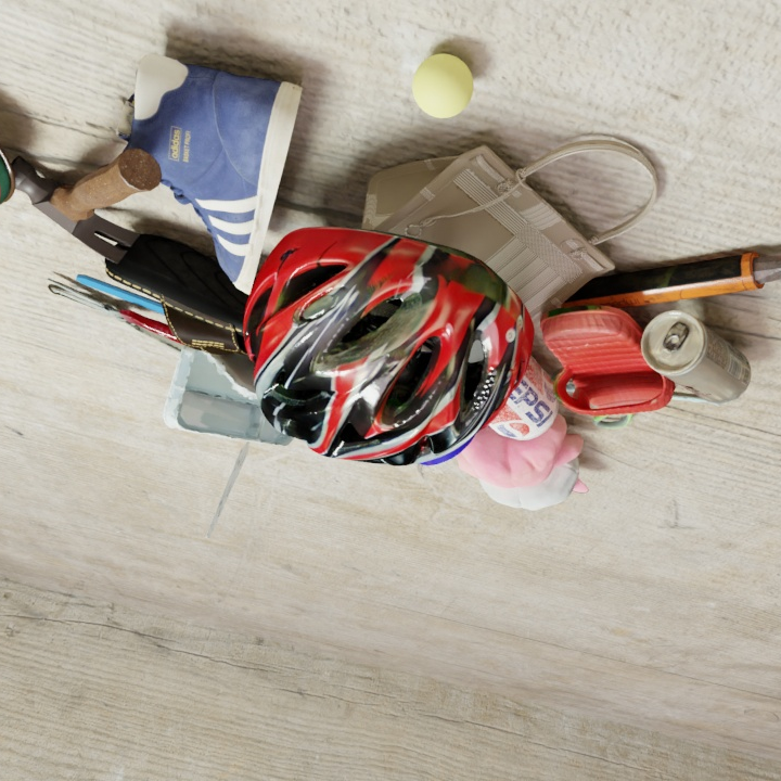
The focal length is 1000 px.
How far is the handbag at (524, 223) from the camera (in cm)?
75.9
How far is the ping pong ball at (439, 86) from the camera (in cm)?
64.9
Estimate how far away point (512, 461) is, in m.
1.08
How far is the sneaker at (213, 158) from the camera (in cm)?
75.9
